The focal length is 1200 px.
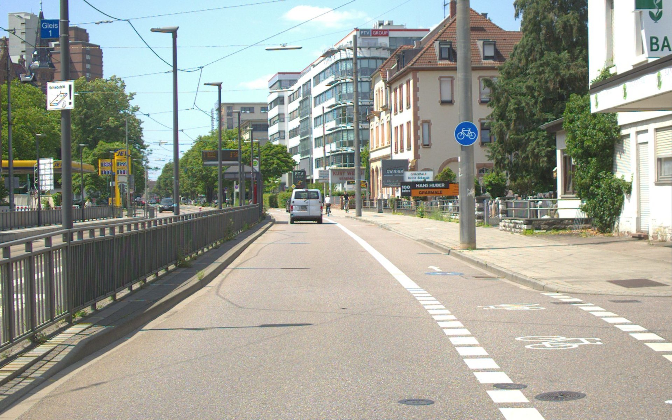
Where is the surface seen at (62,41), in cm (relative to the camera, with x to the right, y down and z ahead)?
(-293, -177, 1298)

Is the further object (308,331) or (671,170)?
(671,170)

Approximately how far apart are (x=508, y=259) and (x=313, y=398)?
17180mm

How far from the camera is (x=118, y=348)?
1162 cm

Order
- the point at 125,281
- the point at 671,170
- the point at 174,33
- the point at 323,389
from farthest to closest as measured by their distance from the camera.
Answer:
the point at 671,170, the point at 174,33, the point at 125,281, the point at 323,389

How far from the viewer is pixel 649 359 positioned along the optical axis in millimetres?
10318

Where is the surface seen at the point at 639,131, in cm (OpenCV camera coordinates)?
(807, -194, 3158)

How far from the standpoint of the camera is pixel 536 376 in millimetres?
9586

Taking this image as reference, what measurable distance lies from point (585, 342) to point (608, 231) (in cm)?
2379

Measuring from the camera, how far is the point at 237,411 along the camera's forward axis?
8.21 m

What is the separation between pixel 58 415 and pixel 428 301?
853cm

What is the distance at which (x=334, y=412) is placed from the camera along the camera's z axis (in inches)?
322

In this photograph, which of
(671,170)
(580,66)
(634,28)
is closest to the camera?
(671,170)

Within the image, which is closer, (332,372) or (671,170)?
(332,372)

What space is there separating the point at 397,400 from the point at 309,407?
64 centimetres

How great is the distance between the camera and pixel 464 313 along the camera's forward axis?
14241mm

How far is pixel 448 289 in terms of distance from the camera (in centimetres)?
1863

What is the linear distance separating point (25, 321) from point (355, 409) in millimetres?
3431

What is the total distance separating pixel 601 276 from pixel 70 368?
12.0 meters

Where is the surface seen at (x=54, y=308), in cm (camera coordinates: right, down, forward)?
(-261, 95, 1119)

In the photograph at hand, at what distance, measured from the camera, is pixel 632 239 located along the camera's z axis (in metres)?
31.2

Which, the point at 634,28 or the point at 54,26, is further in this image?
the point at 634,28

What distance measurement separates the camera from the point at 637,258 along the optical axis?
2401 cm
